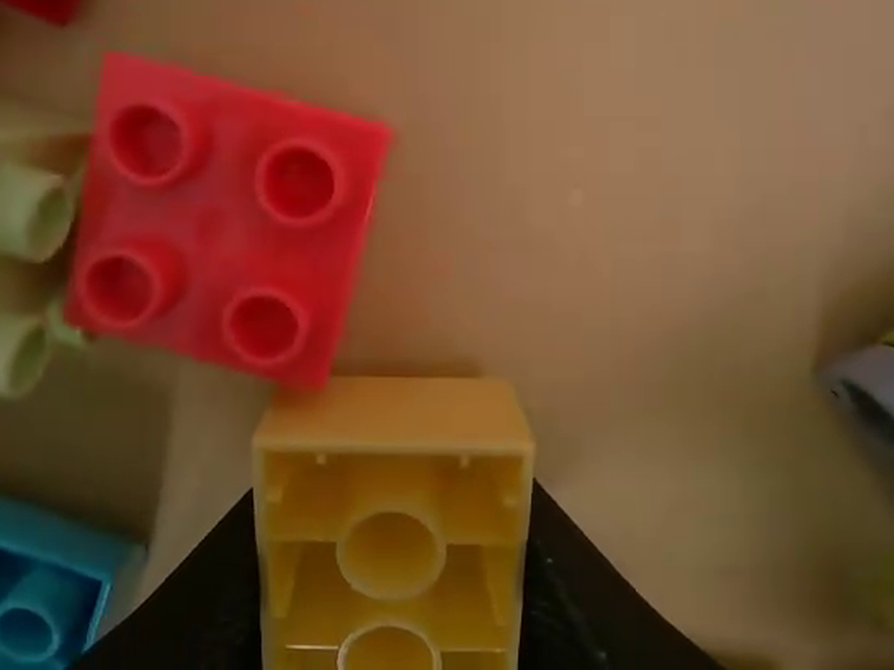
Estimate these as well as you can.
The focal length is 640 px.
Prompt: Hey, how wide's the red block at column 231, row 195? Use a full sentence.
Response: The physical width of the red block at column 231, row 195 comes out to 3.1 centimeters.

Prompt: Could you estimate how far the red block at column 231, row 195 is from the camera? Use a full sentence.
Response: Measured from the camera, the red block at column 231, row 195 is 6.9 centimeters away.

